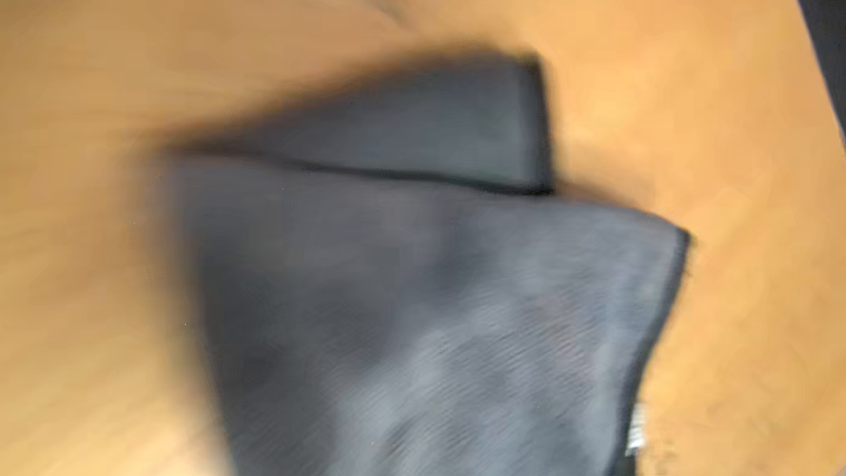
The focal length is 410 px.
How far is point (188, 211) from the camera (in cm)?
12.0
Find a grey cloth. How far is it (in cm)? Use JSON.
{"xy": [427, 313], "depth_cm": 13.4}
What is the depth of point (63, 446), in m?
0.122
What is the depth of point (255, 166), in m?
0.122
